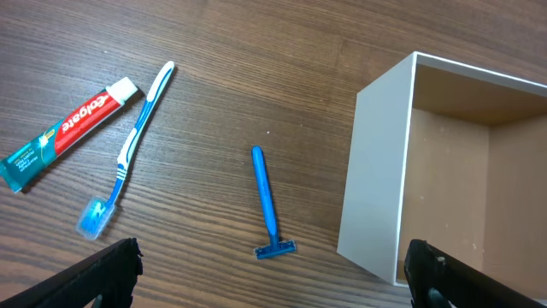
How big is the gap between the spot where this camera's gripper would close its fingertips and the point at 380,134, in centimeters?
19.0

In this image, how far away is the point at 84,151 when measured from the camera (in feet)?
0.886

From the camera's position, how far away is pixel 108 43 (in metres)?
0.287

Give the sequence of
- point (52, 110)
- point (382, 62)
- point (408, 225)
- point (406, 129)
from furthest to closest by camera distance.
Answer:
point (382, 62) → point (408, 225) → point (52, 110) → point (406, 129)

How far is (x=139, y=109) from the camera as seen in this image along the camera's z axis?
0.930 feet

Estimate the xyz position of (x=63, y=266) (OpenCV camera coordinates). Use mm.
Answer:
(-196, 104, 255)

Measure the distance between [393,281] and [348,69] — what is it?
0.763 ft

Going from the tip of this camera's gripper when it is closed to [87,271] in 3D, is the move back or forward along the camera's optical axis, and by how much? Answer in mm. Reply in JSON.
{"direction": "back", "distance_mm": 25}

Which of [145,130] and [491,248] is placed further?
[491,248]

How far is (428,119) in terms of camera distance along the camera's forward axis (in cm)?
33.6

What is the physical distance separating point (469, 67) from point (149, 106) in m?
0.297

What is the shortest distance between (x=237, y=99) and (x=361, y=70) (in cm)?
15.3

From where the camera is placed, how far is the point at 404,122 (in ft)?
0.707

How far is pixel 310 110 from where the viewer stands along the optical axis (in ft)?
1.030

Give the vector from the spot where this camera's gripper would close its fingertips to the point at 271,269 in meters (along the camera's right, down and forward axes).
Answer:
(-0.002, 0.084, 0.190)

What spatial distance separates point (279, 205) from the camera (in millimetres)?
295

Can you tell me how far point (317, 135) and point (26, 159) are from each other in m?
0.283

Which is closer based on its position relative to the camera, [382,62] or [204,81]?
[204,81]

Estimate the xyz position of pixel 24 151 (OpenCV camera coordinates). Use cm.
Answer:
(-22.9, -0.3, 25.1)

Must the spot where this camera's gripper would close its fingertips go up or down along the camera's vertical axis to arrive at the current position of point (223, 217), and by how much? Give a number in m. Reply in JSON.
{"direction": "down", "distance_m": 0.031}

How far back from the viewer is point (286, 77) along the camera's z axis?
31.4 cm

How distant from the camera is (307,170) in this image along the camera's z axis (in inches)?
11.99

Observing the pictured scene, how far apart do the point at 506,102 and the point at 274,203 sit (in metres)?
0.261

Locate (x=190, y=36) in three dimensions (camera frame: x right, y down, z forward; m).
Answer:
(-0.092, -0.130, 0.303)

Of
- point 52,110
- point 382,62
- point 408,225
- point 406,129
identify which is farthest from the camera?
point 382,62

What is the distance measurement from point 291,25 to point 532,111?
0.904ft

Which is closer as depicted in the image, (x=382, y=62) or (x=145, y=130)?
(x=145, y=130)
